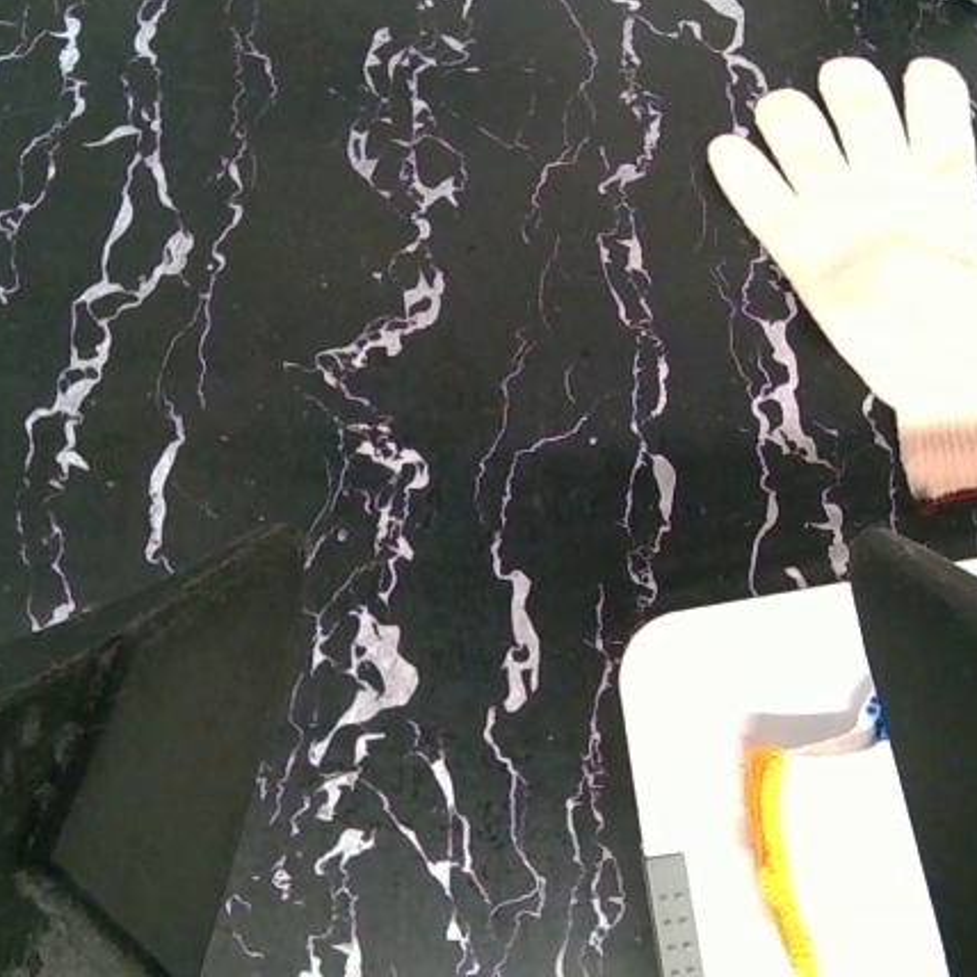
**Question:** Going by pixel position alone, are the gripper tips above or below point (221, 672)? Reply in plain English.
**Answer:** In the image, the gripper tips are above point (221, 672).

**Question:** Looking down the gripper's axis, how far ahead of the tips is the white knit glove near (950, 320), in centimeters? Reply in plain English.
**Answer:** The approach-axis offset between the TCP and the white knit glove near (950, 320) is 19.6 cm.

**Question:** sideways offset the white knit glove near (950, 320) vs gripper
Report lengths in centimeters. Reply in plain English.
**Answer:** The lateral shift required before the jaws line up with the white knit glove near (950, 320) is 15.3 cm right.

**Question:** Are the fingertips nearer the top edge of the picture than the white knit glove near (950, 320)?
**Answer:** No.

